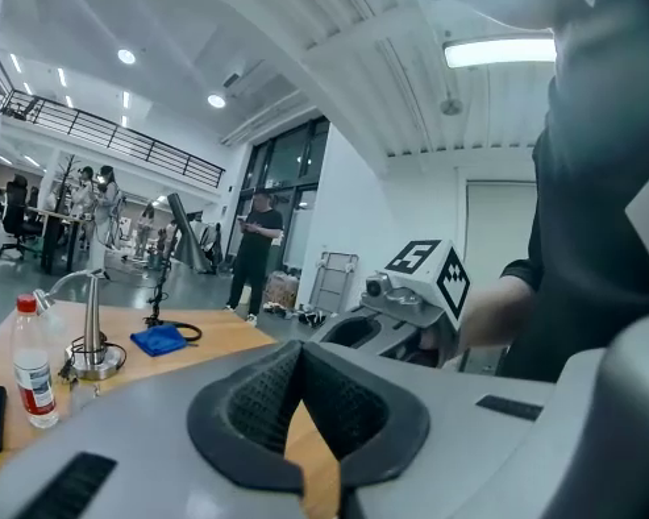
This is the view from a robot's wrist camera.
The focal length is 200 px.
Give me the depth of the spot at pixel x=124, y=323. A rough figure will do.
about 0.5 meters
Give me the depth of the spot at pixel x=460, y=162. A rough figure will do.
about 2.3 meters
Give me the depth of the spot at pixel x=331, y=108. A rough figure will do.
about 1.7 meters
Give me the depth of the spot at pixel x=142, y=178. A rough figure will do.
about 3.6 meters
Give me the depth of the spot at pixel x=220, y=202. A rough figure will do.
about 5.3 meters
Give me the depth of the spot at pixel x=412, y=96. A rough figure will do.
about 1.6 meters
